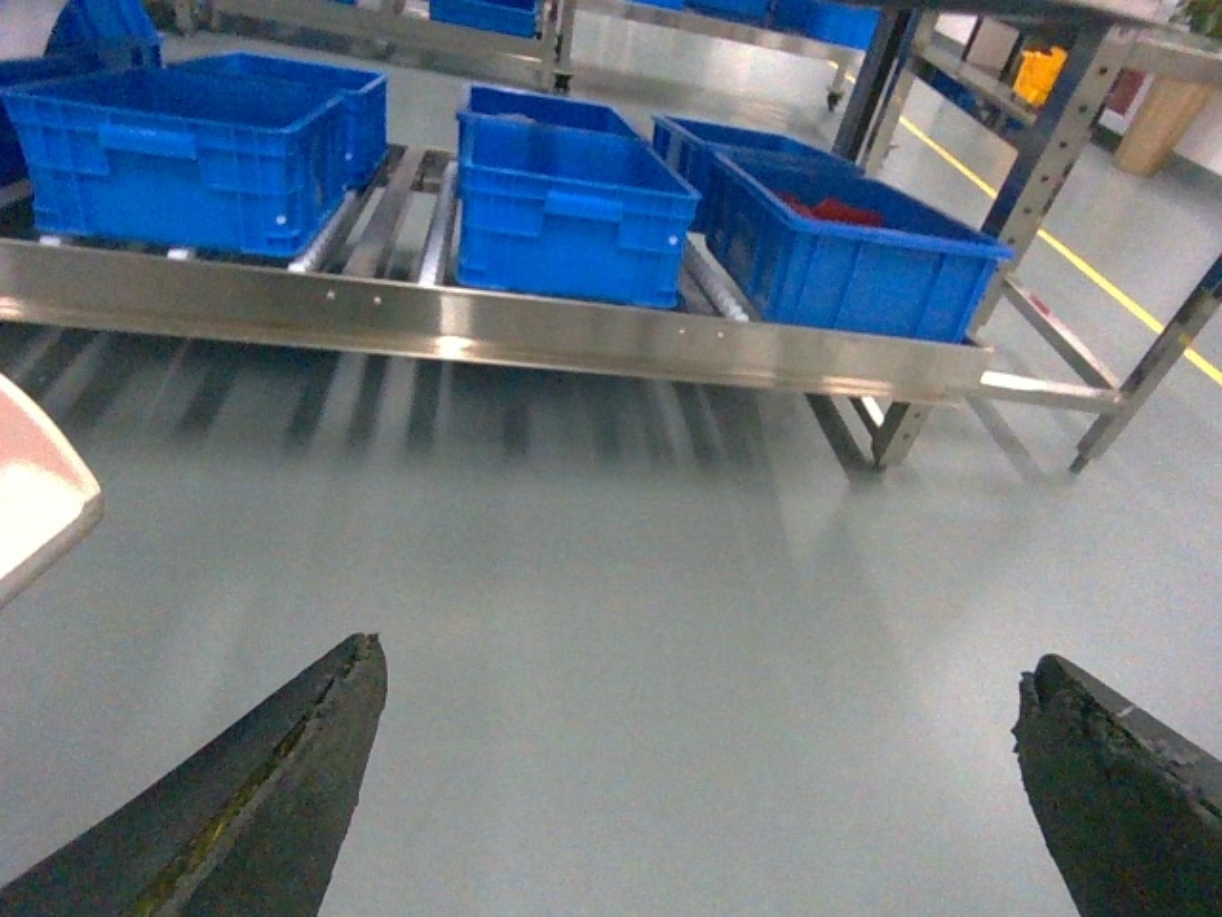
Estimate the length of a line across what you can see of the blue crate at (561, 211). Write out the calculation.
Real size ≈ 29.5 cm
Endpoints: (463, 199), (688, 228)
Size in the image = √((688 - 463)² + (228 - 199)²) = 227 px
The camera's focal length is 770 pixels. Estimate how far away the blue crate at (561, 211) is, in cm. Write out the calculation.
Depth = focal length · real size / size in the image = 770 · 29.5 / 227 = 100.1 cm
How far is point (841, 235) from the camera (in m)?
1.037
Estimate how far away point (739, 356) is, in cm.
108.3
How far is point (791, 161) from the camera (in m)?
1.469
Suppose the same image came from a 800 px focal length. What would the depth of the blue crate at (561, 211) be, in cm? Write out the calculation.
Depth = focal length · real size / size in the image = 800 · 29.5 / 227 = 104.0 cm
